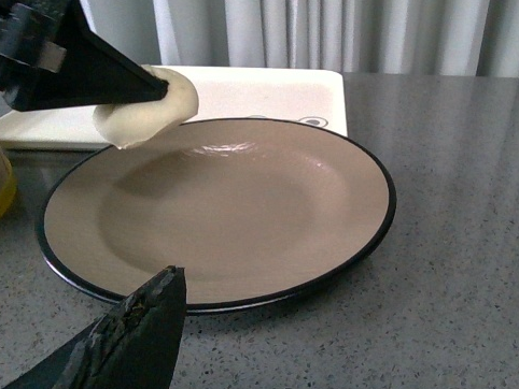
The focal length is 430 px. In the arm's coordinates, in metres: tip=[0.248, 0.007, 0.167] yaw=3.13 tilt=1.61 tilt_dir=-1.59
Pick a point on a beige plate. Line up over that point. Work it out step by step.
Beige plate: at (264, 205)
Going straight down, the gripper lands: below the image
Gap right in the image ≈ -0.049 m
Gap up in the image ≈ 0.201 m
Image right, in the arm's axes = (cos(yaw), sin(yaw)) = (cos(3.13), sin(3.13)) = (-1.000, 0.012)
Image up, in the arm's axes = (-sin(yaw), cos(yaw)) = (-0.012, -1.000)
Move = gap right * image right + gap up * image up = -0.049 * (-1.000, 0.012) + 0.201 * (-0.012, -1.000) = (0.047, -0.202) m
Goal = tip + move = (0.248, 0.007) + (0.047, -0.202) = (0.295, -0.195) m
Length of the move = sqrt(0.047^2 + (-0.202)^2) = 0.207 m
Lined up before moving (within 0.02 m)? 0.207 >= 0.02, so no
